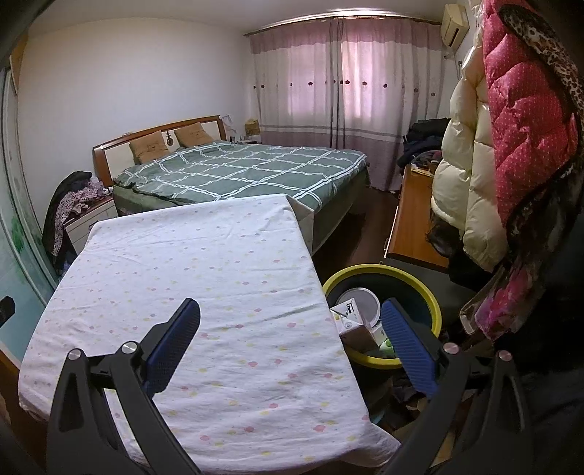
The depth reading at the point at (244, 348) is 258 mm.
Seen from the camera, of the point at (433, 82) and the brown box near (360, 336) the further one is the point at (433, 82).
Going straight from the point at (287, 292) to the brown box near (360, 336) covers 131 mm.
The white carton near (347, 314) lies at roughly 300 mm from the camera.
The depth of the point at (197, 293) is 339 mm.
